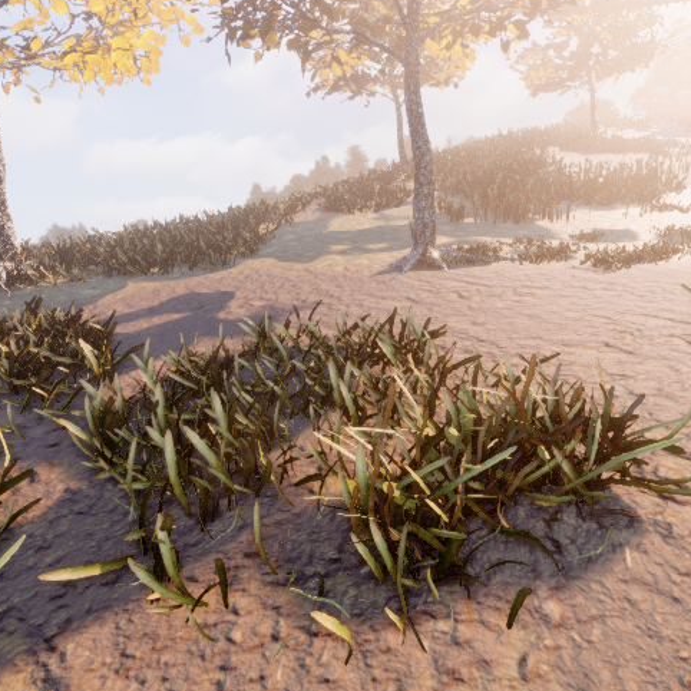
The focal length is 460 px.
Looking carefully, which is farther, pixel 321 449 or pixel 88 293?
pixel 88 293

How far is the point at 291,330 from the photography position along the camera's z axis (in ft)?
33.0

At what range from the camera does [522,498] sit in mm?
4367

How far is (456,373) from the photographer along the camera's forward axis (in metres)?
6.86

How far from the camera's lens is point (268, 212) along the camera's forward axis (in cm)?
2544

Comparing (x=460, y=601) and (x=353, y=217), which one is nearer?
(x=460, y=601)

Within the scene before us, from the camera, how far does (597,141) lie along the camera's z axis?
31.3m

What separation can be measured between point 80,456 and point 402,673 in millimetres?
4823

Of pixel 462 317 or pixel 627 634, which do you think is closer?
pixel 627 634

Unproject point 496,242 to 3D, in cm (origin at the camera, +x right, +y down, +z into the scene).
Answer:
(556, -379, 1634)

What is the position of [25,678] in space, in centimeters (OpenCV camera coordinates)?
(-215, 224, 335)

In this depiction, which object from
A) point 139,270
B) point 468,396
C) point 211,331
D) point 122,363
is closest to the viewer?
point 468,396

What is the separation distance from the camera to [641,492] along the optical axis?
4310 mm

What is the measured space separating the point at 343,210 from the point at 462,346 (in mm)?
18366

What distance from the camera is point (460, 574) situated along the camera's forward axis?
347cm

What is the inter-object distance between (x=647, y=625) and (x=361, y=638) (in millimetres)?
2017

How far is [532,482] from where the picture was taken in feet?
14.9

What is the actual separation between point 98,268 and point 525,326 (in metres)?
14.8

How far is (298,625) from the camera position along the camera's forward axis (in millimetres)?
3441

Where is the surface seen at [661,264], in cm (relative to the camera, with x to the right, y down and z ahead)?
(874, -226, 1211)

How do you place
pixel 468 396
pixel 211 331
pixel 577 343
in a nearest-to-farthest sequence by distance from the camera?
pixel 468 396 → pixel 577 343 → pixel 211 331

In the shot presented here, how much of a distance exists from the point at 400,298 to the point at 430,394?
251 inches

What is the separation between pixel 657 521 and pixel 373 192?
83.7 feet
